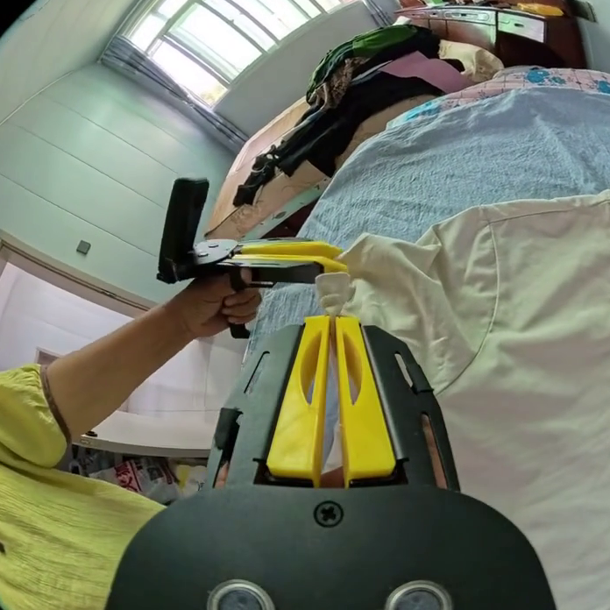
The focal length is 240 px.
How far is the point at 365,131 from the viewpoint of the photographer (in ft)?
3.521

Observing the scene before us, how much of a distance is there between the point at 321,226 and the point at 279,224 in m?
1.382

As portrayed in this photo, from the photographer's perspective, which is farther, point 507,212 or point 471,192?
point 471,192

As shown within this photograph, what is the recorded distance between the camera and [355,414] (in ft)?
0.229

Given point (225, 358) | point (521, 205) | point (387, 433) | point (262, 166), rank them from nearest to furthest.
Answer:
point (387, 433)
point (521, 205)
point (262, 166)
point (225, 358)

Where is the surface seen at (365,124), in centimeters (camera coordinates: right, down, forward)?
(27.7, -93.3, 104.5)

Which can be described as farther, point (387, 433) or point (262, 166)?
point (262, 166)

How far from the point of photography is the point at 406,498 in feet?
0.134

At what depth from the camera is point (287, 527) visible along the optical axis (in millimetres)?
38

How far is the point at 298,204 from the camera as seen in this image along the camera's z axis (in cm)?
150.0

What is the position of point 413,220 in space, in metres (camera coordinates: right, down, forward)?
(0.142, -0.116, 0.298)

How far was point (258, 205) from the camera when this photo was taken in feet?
5.284

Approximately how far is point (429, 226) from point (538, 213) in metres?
0.135

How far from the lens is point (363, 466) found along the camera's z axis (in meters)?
0.055

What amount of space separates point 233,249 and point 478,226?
272 mm

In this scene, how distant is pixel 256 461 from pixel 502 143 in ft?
1.472

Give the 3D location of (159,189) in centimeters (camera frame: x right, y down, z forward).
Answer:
(-167.8, -133.1, 240.8)

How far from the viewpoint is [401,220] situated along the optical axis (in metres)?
0.311

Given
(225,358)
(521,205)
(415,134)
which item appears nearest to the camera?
(521,205)

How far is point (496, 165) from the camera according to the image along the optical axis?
23.7 centimetres

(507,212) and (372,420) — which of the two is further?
(507,212)

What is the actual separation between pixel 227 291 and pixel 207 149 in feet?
12.210

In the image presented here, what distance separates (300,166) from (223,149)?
2.701 m
